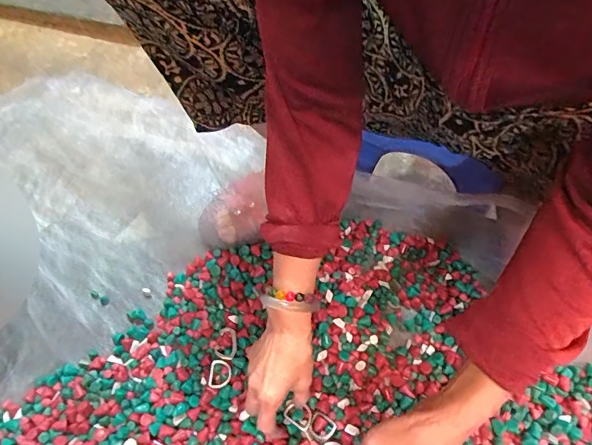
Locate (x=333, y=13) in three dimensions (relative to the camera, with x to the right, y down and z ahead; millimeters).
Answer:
(26, -145, 286)

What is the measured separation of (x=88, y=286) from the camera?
55.7cm

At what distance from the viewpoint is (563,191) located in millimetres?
323

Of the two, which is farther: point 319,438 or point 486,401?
point 319,438

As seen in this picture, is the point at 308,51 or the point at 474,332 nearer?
the point at 308,51

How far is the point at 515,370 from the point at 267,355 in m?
0.231

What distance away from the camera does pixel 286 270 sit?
1.391 ft

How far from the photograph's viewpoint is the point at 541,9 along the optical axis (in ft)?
0.799

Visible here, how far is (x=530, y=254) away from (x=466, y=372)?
10.9 cm

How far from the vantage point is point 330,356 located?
516 millimetres

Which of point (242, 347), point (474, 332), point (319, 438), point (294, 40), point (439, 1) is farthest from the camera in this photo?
point (242, 347)

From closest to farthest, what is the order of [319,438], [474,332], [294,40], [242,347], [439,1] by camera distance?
[439,1]
[294,40]
[474,332]
[319,438]
[242,347]

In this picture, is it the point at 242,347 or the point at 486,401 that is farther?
the point at 242,347

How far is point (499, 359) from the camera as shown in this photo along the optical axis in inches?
12.50

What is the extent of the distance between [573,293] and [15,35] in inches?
54.06

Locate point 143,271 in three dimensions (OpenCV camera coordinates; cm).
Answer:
(-21.0, 6.8, 57.0)

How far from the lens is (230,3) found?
0.318 meters

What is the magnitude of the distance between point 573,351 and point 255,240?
0.375m

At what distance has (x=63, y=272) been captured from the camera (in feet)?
1.809

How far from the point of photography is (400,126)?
1.650 ft

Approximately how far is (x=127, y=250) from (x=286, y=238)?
12.00 inches

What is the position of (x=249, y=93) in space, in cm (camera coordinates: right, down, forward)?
(-4.5, -12.5, 39.9)

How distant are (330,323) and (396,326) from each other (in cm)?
8.6
